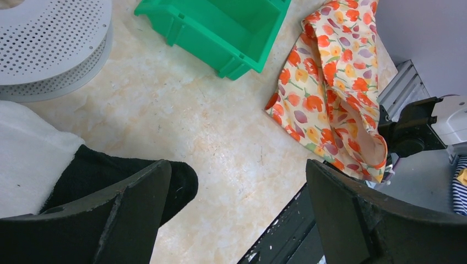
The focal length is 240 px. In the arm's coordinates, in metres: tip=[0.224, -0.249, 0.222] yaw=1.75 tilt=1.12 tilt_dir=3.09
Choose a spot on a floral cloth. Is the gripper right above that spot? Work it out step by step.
Floral cloth: at (323, 105)
Spot straight below the gripper: (183, 169)
Offset right in the picture: about 0.270 m
Offset up in the picture: about 0.128 m
Picture right, in the arm's axes = (cos(yaw), sin(yaw)) = (cos(1.75), sin(1.75)) = (-0.178, 0.984)
Picture up, in the arm's axes = (-sin(yaw), cos(yaw)) = (-0.984, -0.178)
Move = offset right * picture right + offset up * picture up = 0.270 * (-0.178, 0.984) + 0.128 * (-0.984, -0.178) = (-0.174, 0.243) m
Target = tip + move = (0.224, -0.249) + (-0.174, 0.243) = (0.050, -0.006) m
Distance to move = sqrt((-0.174)^2 + 0.243^2) = 0.299 m
Lined up (within 0.02 m)? 0.299 >= 0.02, so no
